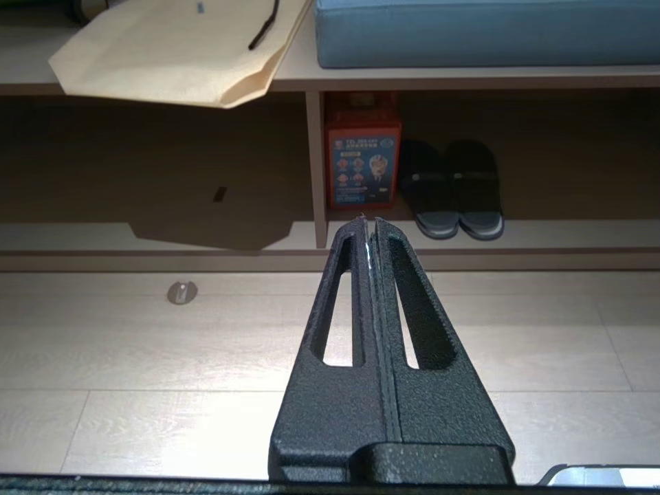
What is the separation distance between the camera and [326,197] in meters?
0.879

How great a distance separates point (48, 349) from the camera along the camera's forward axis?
2.658ft

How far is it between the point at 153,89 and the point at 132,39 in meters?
0.146

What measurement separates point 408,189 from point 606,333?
1.499 feet

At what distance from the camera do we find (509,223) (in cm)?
89.1

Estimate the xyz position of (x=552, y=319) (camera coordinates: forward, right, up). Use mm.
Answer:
(834, 418, -134)

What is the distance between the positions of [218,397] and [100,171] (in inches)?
23.39

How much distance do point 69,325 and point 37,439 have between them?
0.209 metres

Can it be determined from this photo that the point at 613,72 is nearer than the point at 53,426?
Yes

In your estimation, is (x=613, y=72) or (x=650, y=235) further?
(x=650, y=235)

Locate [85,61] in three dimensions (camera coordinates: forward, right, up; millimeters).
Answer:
(586, -321, 245)

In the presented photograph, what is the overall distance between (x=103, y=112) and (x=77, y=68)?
2.078 ft

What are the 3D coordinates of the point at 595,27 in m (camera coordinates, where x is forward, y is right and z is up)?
(0.558, 0.333, 0.276)

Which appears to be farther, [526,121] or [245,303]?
[526,121]

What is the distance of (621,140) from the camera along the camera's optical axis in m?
1.035

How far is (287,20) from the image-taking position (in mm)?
674

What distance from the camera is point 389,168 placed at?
838 mm

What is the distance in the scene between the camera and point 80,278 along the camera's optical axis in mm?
911

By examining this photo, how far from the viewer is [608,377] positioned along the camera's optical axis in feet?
2.490

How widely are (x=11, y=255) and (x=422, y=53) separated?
849 millimetres

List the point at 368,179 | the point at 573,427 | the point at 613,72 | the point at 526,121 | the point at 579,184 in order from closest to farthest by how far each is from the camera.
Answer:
the point at 613,72, the point at 573,427, the point at 368,179, the point at 579,184, the point at 526,121

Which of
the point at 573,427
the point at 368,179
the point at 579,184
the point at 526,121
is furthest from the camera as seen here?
the point at 526,121

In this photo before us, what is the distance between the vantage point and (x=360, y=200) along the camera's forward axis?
0.893 metres
